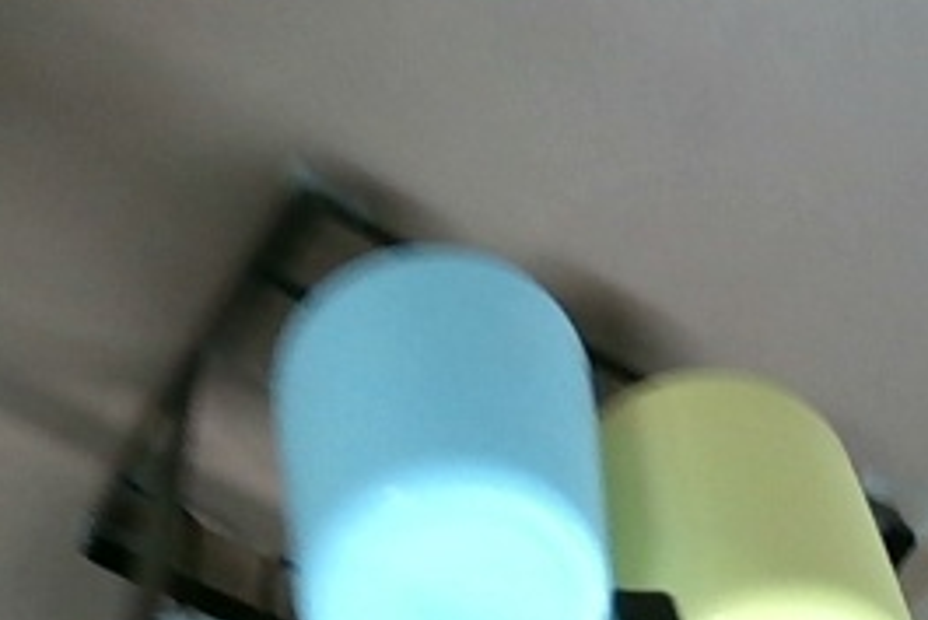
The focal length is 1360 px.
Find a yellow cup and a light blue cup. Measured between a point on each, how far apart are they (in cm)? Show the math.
Yellow cup: at (737, 502), depth ≈ 28.9 cm
Light blue cup: at (432, 387), depth ≈ 26.8 cm
Gap across the image ≈ 7.2 cm
Depth gap = 28.9 - 26.8 = 2.1 cm
Total distance = √(gap across the image² + depth gap²) = √(7.2² + 2.1²) = 7.5 cm
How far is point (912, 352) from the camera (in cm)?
42.3
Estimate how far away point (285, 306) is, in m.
0.401
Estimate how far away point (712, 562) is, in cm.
27.5
